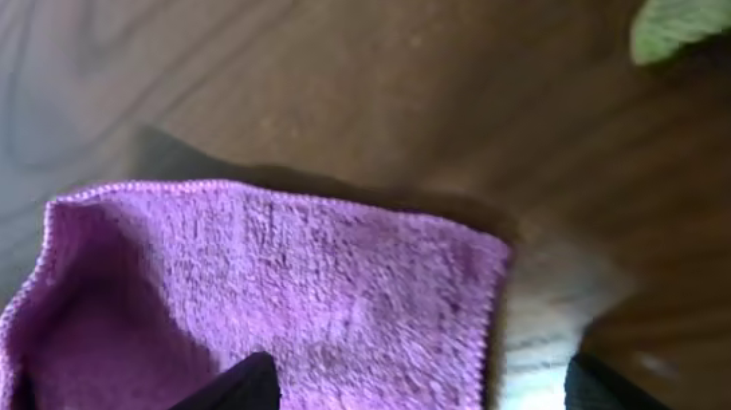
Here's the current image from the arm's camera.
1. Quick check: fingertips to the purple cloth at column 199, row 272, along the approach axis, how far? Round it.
Looks like 6 centimetres.
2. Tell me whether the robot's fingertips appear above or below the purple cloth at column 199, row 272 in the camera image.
The robot's fingertips appear below the purple cloth at column 199, row 272 in the camera image.
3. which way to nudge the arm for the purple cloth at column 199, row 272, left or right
Left, that's it.
